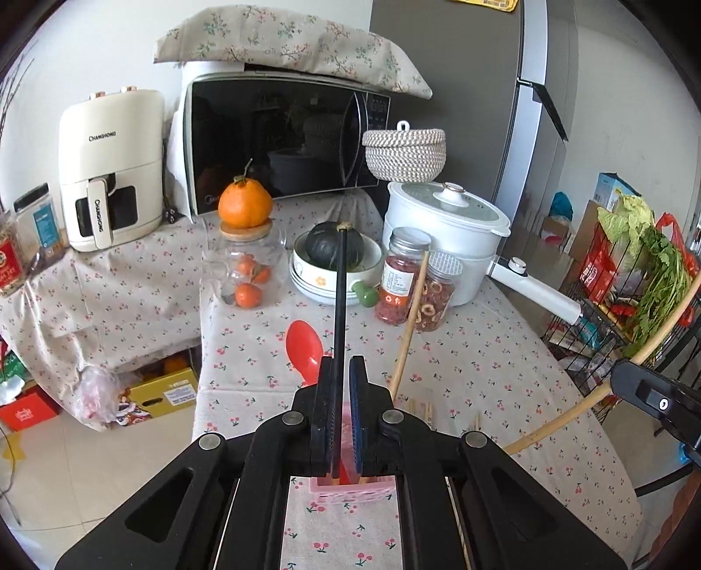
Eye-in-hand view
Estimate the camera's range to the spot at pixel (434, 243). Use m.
Estimated at 0.391 m.

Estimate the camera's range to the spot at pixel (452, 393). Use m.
Estimated at 0.333 m.

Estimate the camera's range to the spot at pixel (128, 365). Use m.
Estimated at 0.412 m.

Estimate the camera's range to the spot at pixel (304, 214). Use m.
Estimated at 0.611 m.

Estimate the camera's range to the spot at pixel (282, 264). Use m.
Estimated at 0.462 m.

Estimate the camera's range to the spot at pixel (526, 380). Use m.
Estimated at 0.352 m.

